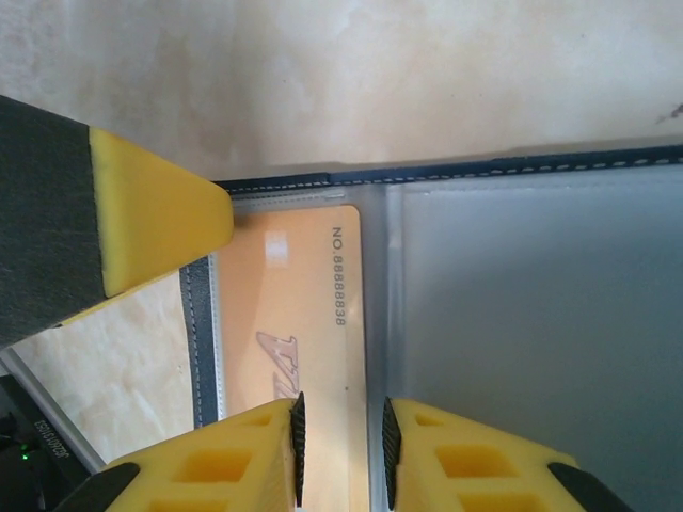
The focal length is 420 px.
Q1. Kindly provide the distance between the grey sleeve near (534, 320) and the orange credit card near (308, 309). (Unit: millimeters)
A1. 59

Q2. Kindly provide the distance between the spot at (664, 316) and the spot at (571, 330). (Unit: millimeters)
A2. 16

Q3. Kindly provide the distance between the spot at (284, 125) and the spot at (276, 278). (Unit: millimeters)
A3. 47

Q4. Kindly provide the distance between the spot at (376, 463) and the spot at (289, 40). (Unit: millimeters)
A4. 123

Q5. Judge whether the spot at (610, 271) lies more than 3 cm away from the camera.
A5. yep

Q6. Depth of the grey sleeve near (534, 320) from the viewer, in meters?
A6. 0.089

